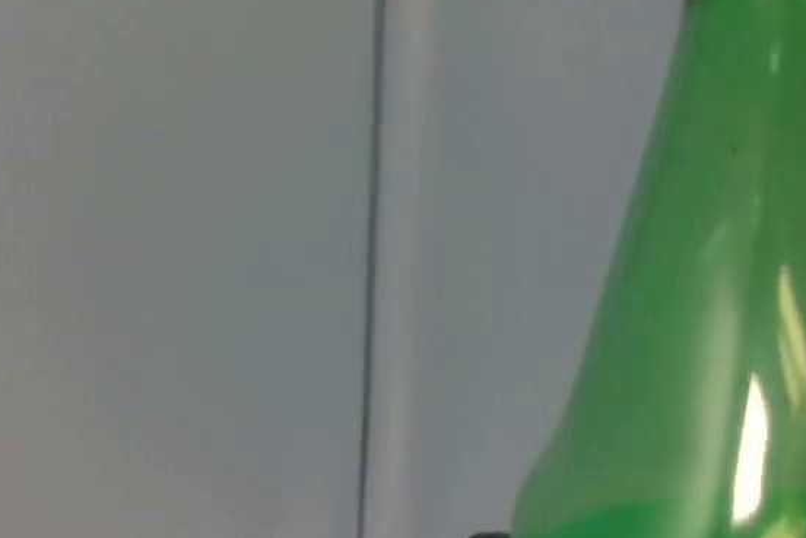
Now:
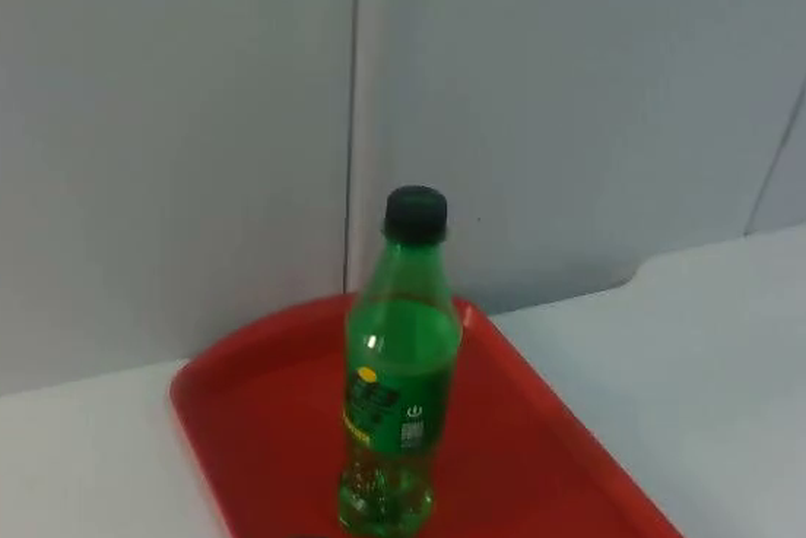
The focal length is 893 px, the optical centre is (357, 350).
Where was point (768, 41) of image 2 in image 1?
out of view
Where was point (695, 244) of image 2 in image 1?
out of view
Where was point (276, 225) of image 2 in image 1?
out of view
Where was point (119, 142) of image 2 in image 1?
out of view
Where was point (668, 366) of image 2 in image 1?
out of view
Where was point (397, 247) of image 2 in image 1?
out of view
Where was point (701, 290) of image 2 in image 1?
out of view
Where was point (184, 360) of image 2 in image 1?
out of view
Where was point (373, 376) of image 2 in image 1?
out of view
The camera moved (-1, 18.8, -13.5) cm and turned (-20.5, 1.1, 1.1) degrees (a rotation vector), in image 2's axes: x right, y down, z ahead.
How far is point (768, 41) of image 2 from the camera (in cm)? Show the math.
Same point in image 1: out of view, so can't triangulate
Depth by eye ~ 68.4 cm
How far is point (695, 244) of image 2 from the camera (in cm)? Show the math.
Same point in image 1: out of view, so can't triangulate
Depth by eye ~ 81.8 cm
